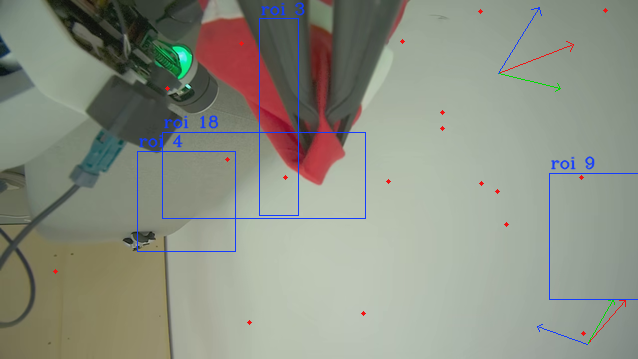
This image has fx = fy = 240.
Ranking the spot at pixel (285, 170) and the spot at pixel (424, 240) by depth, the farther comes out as the spot at pixel (285, 170).
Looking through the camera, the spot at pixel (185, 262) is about 160.4 cm away.
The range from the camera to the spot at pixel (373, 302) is 74.4 cm.
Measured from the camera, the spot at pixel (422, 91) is 72.0 cm away.
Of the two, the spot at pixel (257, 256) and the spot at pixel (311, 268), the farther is the spot at pixel (257, 256).
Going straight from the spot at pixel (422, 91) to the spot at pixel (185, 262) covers 173.1 cm.
